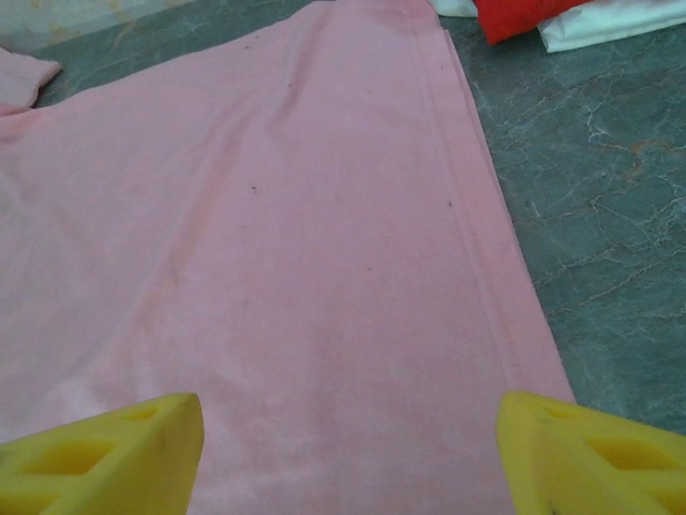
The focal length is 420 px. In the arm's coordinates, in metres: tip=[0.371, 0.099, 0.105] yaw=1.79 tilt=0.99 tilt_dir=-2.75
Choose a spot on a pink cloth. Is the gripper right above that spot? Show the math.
Pink cloth: at (258, 224)
Where the gripper would land: (406, 446)
Offset right in the picture ~ -0.075 m
Offset up in the picture ~ 0.117 m
Picture right, in the arm's axes = (cos(yaw), sin(yaw)) = (cos(1.79), sin(1.79)) = (-0.217, 0.976)
Picture up, in the arm's axes = (-sin(yaw), cos(yaw)) = (-0.976, -0.217)
Move = offset right * picture right + offset up * picture up = -0.075 * (-0.217, 0.976) + 0.117 * (-0.976, -0.217) = (-0.098, -0.099) m
New position = tip + move = (0.371, 0.099) + (-0.098, -0.099) = (0.273, 0.000) m
Distance to move = sqrt((-0.098)**2 + (-0.099)**2) = 0.139 m
Lined up (within 0.02 m)? 0.139 >= 0.02, so no
